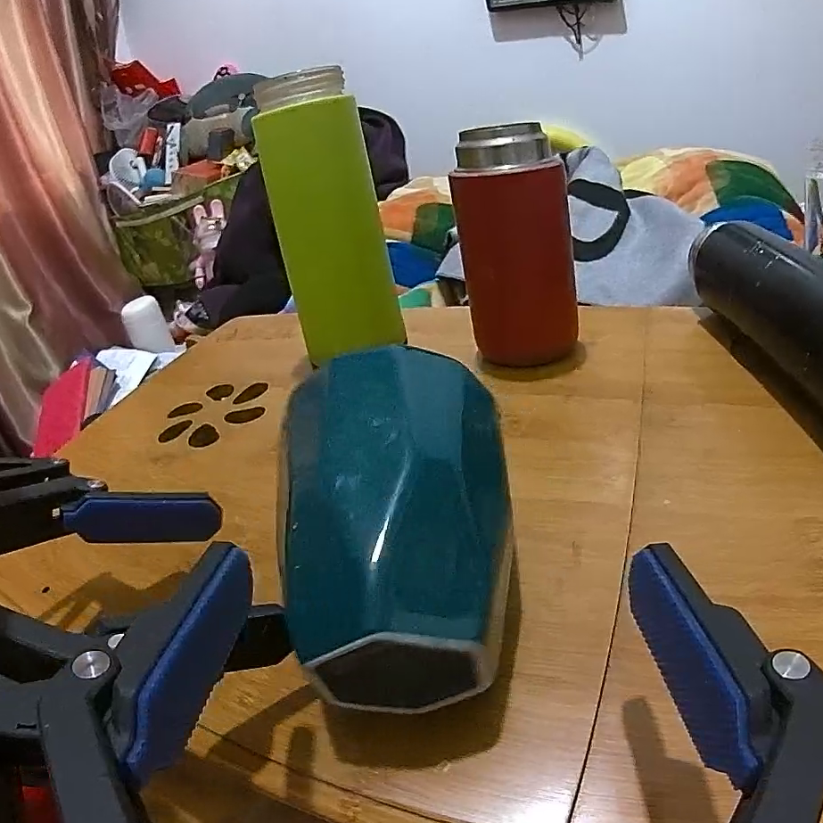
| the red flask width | 5.7 centimeters. |
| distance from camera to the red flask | 24.7 centimeters. |
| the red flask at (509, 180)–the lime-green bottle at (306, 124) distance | 11.5 centimeters. |
